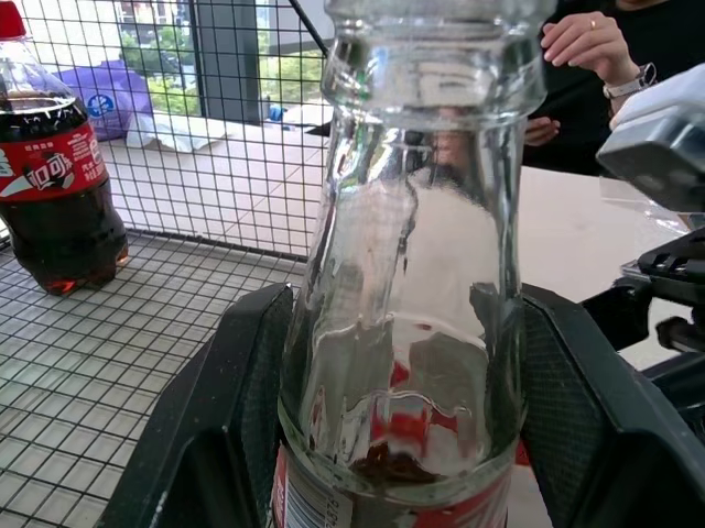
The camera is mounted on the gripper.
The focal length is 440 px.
(1) Please determine whether the spot at pixel (142, 287) is closer to the camera than the spot at pixel (510, 105). Yes or no?
Solution: no
(2) How far is the spot at pixel (588, 377) to the spot at pixel (510, 105), in meters? Reply in plain English.
Solution: A string stretched from the spot at pixel (588, 377) to the spot at pixel (510, 105) would measure 0.043 metres.
(3) Based on this photo, what's the distance between the spot at pixel (155, 325) and the spot at pixel (278, 492), in meters? Reply in plain English.
Solution: From the spot at pixel (155, 325) to the spot at pixel (278, 492) it is 0.201 metres.
(4) How much distance separates the camera from the spot at pixel (278, 492), in meters? Reply in plain English.
Solution: The distance from the camera to the spot at pixel (278, 492) comes out to 0.085 metres.
(5) Give me the difference in range between the spot at pixel (155, 325) and the spot at pixel (588, 377), the first being farther. (in meters) Reply in plain English.
Solution: The depth of the spot at pixel (155, 325) exceeds that of the spot at pixel (588, 377) by 0.197 metres.
(6) Depth reading at the spot at pixel (69, 441), in meters? Reply in plain English.
Solution: From where the picture was taken, the spot at pixel (69, 441) is about 0.191 metres away.
(7) Say the depth of the spot at pixel (93, 435). (in meters) Reply in plain English.
Solution: The camera is separated from the spot at pixel (93, 435) by 0.195 metres.
